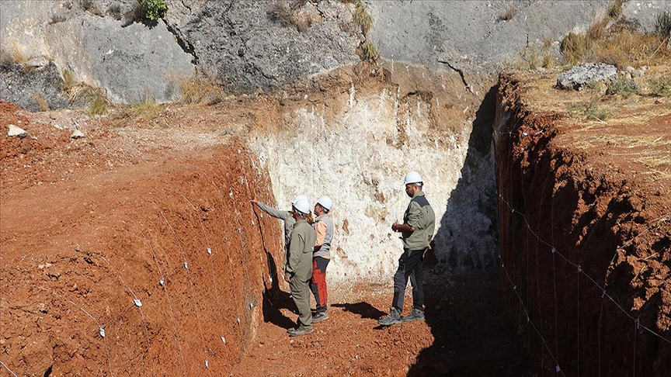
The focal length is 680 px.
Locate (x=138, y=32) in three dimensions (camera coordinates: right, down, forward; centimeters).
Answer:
(-418, -333, 1442)

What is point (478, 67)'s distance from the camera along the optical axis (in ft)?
43.4

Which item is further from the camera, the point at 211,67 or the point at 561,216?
the point at 211,67

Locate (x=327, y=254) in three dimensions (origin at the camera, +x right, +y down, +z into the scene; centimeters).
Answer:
(-12, 94, 971)

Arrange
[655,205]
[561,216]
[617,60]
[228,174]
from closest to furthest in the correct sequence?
[655,205] → [561,216] → [228,174] → [617,60]

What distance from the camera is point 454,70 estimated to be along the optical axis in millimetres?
13250

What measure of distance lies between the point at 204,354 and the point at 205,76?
788cm

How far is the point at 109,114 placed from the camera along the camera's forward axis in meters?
12.8

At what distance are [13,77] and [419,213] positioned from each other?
9.71 metres

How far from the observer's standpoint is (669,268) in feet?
14.6

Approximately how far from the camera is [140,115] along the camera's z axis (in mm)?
12609

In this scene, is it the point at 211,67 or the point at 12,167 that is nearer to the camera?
the point at 12,167

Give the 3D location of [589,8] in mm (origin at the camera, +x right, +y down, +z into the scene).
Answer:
(4989, -3527, 13312)

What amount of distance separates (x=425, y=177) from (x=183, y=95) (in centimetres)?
518

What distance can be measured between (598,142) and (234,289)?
4737 millimetres

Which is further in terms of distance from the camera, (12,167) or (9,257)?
(12,167)

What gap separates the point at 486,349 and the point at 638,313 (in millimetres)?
4766

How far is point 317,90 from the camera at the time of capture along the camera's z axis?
1342cm

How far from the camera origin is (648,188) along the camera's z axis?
213 inches

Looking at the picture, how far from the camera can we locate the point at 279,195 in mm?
12766

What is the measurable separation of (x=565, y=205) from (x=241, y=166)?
5.31 metres

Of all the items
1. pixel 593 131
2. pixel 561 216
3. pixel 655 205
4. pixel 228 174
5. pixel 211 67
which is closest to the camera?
pixel 655 205

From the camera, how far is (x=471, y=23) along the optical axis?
13602mm
